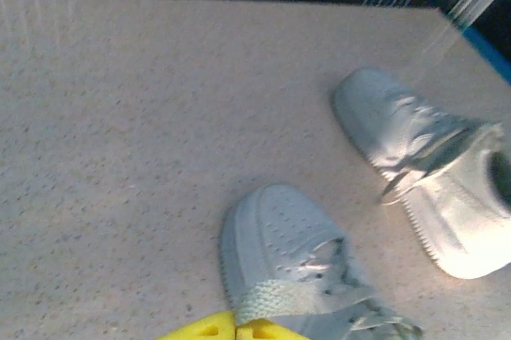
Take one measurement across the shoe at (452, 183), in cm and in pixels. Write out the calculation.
Actual size ≈ 23.3 cm
Endpoints: (396, 80), (499, 268)
Size in pixels = √((499 − 396)² + (268 − 80)²) = 214 px
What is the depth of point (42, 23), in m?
0.40
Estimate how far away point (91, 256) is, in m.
0.29
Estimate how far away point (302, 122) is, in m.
0.44
